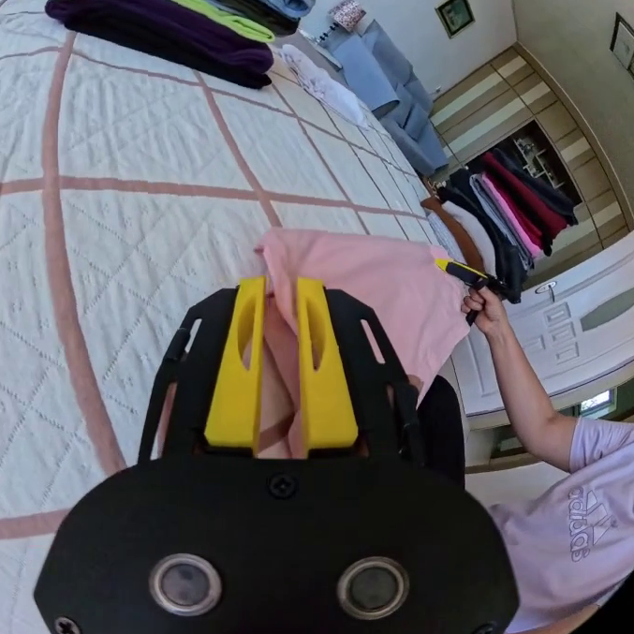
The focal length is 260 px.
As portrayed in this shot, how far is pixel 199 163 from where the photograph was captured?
0.638ft

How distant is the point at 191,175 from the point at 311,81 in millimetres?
607

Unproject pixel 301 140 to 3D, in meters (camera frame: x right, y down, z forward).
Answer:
(-0.016, -0.276, 0.355)

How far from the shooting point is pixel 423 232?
2.176ft

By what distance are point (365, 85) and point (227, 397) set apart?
7.243ft

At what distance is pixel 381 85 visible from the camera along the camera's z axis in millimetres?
1388

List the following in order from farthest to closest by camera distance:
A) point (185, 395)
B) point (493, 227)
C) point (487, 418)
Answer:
point (487, 418) → point (493, 227) → point (185, 395)

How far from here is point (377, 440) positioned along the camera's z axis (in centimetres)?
6.7

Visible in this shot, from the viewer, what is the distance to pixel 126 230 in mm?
133

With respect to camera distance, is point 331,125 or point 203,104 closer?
point 203,104

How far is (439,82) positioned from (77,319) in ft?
13.233

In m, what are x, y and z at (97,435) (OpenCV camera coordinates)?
(-0.105, 0.065, 0.095)

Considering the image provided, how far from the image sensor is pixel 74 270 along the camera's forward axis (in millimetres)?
104

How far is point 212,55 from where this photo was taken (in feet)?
0.807

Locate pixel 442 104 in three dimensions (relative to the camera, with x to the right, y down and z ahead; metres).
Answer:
(1.853, -2.733, 2.633)

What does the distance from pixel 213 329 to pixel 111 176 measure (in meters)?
0.154

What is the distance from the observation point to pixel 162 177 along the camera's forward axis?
0.163 m

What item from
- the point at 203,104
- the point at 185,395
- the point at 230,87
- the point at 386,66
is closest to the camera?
the point at 185,395

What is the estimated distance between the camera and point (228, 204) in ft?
0.674

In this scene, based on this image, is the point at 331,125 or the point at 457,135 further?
the point at 457,135

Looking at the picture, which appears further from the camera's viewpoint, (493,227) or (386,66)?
(386,66)

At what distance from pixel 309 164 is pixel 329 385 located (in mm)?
356

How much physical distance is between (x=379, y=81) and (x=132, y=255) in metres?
2.114
